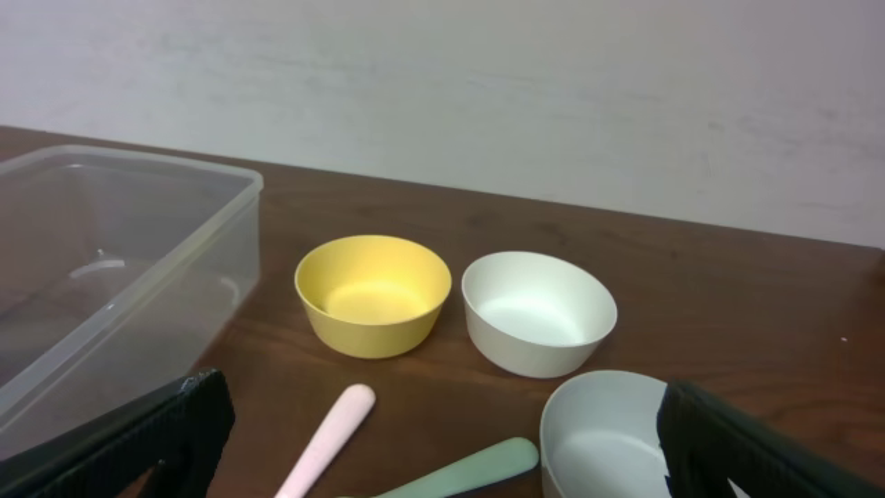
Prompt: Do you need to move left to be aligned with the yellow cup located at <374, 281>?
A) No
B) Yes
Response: B) Yes

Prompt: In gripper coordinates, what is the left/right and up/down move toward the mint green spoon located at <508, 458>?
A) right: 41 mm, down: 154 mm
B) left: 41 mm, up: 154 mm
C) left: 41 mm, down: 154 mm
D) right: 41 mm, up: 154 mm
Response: A) right: 41 mm, down: 154 mm

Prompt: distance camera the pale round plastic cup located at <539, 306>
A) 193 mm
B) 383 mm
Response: B) 383 mm

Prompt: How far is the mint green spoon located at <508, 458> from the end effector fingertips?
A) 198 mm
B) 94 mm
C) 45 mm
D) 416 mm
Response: A) 198 mm

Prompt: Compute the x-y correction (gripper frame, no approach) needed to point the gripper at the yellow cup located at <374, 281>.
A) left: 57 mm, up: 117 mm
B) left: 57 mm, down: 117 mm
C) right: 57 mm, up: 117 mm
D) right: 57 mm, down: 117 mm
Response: B) left: 57 mm, down: 117 mm

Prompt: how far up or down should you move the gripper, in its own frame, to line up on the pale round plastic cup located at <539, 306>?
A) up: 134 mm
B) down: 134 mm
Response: B) down: 134 mm

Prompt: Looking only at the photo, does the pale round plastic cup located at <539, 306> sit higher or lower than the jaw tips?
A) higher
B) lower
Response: A) higher

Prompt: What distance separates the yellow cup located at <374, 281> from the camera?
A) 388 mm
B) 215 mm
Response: A) 388 mm

